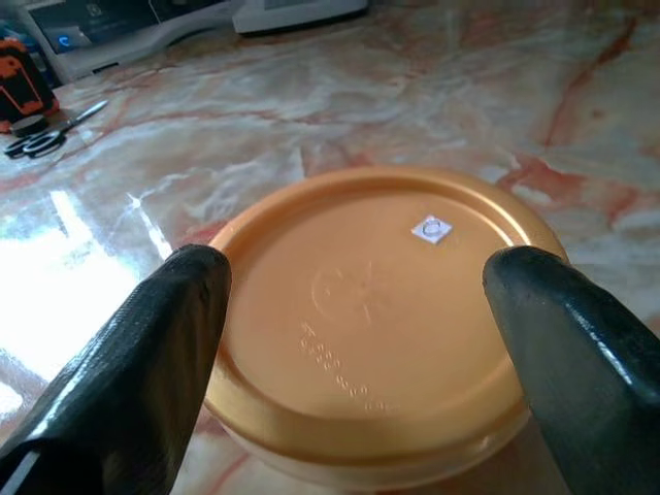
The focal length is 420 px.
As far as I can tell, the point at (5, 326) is 10in from the camera.
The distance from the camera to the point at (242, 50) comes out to 26in.
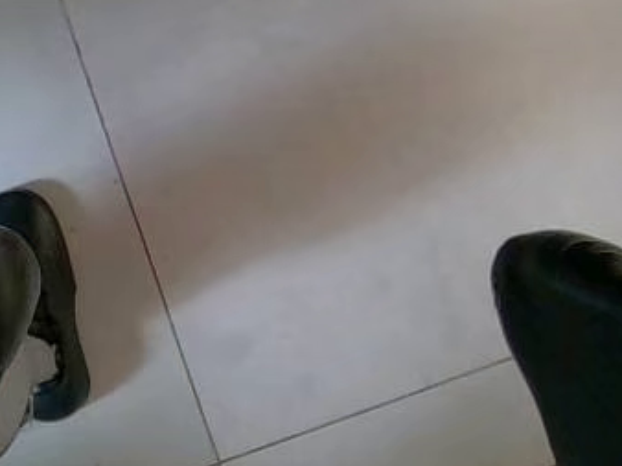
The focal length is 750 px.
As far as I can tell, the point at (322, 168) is 26in from the camera.
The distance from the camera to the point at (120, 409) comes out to 26in.
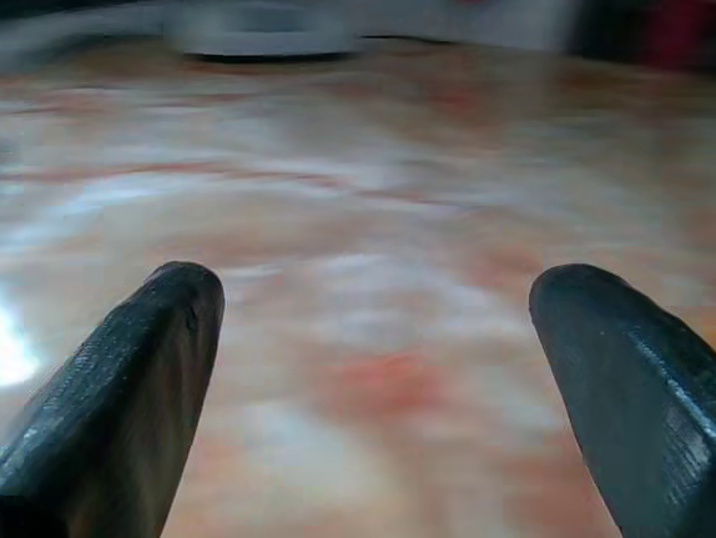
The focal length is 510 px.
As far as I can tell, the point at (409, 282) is 11in from the camera.
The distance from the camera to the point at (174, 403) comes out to 3in.
